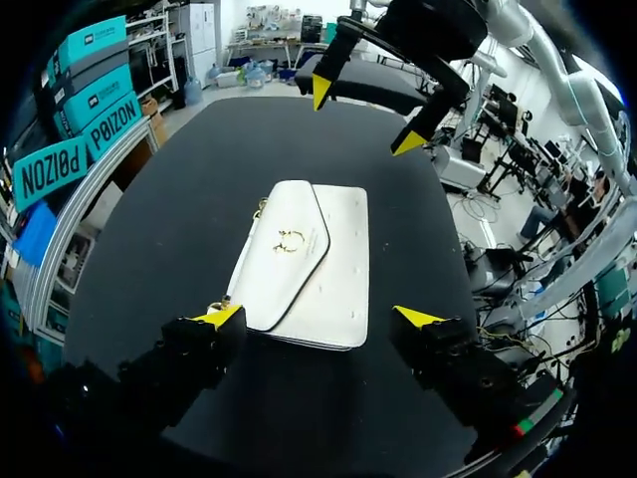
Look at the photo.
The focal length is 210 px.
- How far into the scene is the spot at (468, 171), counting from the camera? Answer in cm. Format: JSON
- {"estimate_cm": 139.6}
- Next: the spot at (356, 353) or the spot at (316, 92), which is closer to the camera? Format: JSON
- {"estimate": "spot at (316, 92)"}
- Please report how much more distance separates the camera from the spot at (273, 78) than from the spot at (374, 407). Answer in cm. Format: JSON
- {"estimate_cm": 293.2}
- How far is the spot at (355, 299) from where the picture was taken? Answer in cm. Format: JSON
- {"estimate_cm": 20.0}
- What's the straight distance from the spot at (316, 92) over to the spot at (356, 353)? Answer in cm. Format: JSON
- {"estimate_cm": 28.7}
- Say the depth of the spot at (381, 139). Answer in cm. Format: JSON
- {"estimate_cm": 49.0}
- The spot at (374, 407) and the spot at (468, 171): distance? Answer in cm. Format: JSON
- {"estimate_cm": 187.4}
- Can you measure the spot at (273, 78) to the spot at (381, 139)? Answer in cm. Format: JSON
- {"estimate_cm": 395.2}
